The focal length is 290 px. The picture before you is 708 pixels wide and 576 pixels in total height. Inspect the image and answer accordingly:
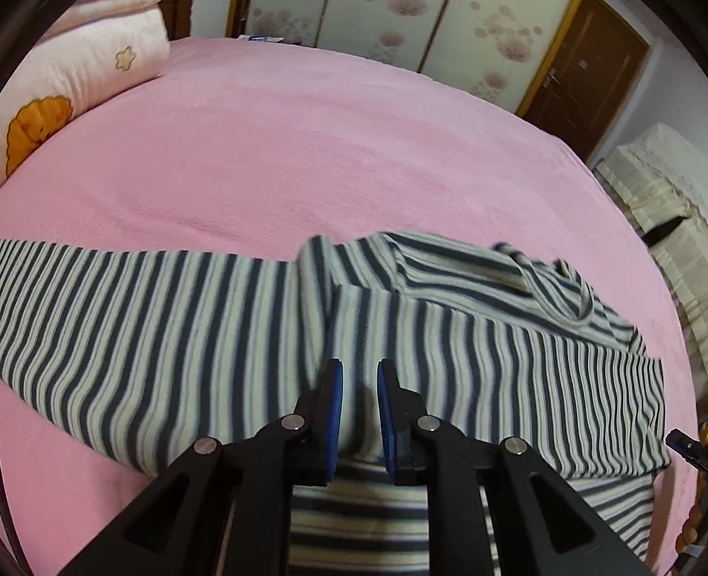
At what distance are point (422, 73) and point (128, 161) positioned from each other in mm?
1846

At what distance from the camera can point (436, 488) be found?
52 millimetres

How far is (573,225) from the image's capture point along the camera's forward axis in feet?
1.23

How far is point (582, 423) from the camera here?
0.15 m

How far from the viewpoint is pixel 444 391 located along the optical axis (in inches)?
5.92

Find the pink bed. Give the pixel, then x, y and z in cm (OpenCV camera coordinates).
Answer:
[311,145], at (-5.0, -16.7, 30.1)

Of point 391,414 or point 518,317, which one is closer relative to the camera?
point 391,414

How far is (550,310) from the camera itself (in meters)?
0.20

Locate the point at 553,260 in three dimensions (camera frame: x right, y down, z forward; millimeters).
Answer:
(238, -35, 280)

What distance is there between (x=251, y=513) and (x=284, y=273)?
14.5cm

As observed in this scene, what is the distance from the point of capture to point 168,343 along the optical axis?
0.13m

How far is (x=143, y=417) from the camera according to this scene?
10.5cm

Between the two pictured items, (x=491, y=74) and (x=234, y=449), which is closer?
(x=234, y=449)

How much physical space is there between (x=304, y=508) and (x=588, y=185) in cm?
101.8

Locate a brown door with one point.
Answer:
(588, 69)

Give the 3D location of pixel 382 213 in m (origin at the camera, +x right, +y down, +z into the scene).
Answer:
(0.025, -0.066, 0.246)

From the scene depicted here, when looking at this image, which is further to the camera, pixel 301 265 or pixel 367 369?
pixel 301 265

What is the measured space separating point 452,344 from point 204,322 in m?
0.15

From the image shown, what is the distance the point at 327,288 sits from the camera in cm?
17.1
